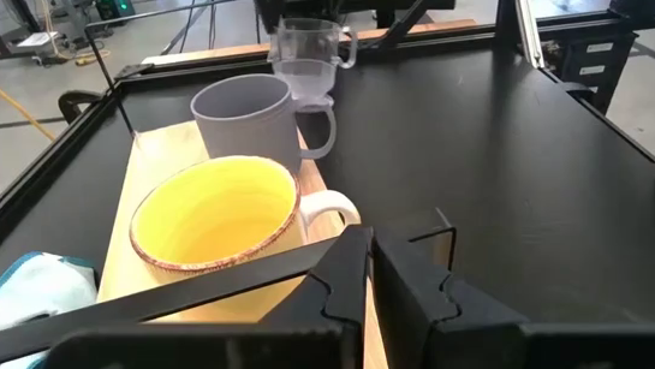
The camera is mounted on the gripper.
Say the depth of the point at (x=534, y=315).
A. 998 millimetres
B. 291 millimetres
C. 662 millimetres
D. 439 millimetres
B. 291 millimetres
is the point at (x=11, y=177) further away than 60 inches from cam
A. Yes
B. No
A. Yes
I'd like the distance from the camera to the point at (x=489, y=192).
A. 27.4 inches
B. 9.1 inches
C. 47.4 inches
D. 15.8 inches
D. 15.8 inches
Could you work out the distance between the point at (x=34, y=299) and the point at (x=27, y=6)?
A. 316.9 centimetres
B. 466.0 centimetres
B. 466.0 centimetres
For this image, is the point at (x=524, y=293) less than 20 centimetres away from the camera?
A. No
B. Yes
A. No
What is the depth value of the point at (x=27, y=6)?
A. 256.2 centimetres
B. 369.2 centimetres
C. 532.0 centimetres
B. 369.2 centimetres
